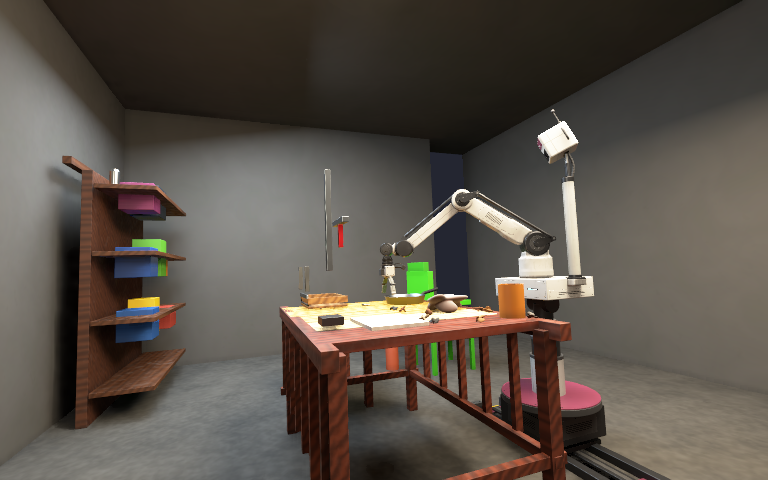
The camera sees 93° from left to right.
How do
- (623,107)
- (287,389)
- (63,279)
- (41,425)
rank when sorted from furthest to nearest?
(623,107), (63,279), (41,425), (287,389)

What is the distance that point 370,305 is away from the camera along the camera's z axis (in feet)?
6.88

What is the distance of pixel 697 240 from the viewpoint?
9.088 ft

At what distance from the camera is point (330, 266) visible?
1.33 metres

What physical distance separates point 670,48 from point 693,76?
335mm

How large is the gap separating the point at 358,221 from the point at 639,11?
127.23 inches

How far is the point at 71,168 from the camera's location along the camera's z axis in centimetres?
262.0

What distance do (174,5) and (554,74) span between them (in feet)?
10.30

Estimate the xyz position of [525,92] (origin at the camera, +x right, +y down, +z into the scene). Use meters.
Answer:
(1.459, -1.521, 3.744)

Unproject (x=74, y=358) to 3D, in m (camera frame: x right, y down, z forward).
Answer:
(-2.250, 0.862, 2.640)

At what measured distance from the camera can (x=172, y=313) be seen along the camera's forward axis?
325.0 centimetres

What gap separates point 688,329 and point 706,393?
53.3 centimetres

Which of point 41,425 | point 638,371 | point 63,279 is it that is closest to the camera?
point 41,425

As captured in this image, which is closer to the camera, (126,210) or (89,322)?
(89,322)

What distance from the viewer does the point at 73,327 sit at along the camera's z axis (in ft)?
8.62

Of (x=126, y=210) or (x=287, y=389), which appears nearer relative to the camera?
(x=287, y=389)

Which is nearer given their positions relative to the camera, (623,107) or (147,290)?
(623,107)

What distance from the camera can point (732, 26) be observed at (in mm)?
2560

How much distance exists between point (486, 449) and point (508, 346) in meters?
0.70

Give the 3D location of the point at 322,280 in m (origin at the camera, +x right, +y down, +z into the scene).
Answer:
(-0.736, 0.485, 4.346)

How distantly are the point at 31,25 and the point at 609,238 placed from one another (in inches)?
180.83

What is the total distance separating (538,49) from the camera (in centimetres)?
299.4

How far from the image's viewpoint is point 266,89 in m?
3.48
